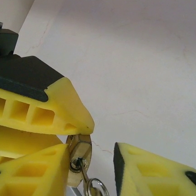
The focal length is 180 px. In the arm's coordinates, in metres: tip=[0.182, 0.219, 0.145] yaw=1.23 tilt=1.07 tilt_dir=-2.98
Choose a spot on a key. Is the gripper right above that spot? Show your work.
Key: at (84, 176)
Going straight down, the gripper lands at: (92, 151)
Error right in the picture ≈ -0.004 m
Error up in the picture ≈ -0.012 m
Picture right, in the arm's axes = (cos(yaw), sin(yaw)) = (cos(1.23), sin(1.23)) = (0.334, 0.942)
Picture up, in the arm's axes = (-sin(yaw), cos(yaw)) = (-0.942, 0.334)
Move = error right * picture right + error up * picture up = -0.004 * (0.334, 0.942) + (-0.012) * (-0.942, 0.334) = (0.010, -0.008) m
Goal = tip + move = (0.182, 0.219) + (0.010, -0.008) = (0.192, 0.211) m
Length of the move = sqrt(0.010^2 + (-0.008)^2) = 0.013 m
Lined up (within 0.02 m)? 0.013 < 0.02, so yes
